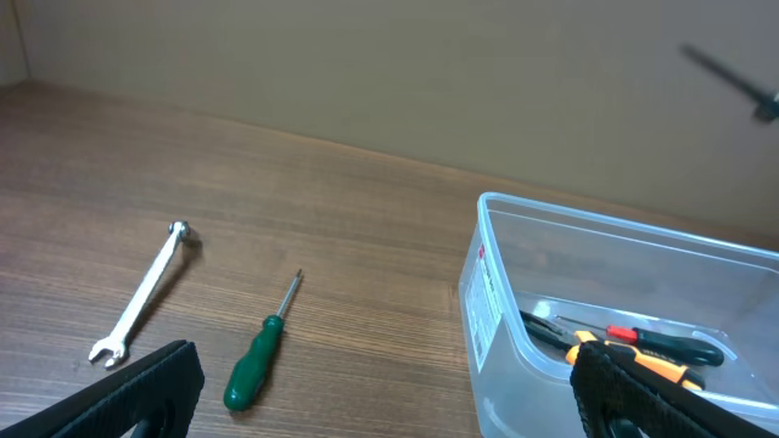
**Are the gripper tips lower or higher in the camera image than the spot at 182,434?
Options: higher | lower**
higher

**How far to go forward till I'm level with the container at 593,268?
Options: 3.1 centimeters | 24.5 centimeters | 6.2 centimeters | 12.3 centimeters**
24.5 centimeters

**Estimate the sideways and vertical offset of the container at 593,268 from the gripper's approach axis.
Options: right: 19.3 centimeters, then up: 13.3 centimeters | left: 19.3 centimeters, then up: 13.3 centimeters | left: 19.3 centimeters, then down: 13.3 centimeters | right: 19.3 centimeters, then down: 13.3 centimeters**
right: 19.3 centimeters, then down: 13.3 centimeters

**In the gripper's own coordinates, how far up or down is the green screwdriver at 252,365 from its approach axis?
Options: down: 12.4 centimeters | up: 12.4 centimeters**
down: 12.4 centimeters

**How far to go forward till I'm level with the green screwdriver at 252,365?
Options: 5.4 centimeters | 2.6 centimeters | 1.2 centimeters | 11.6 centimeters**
11.6 centimeters

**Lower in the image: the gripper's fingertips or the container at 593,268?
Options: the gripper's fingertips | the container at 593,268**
the gripper's fingertips

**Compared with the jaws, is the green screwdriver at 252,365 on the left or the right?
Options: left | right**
left

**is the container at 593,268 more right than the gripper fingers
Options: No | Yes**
Yes

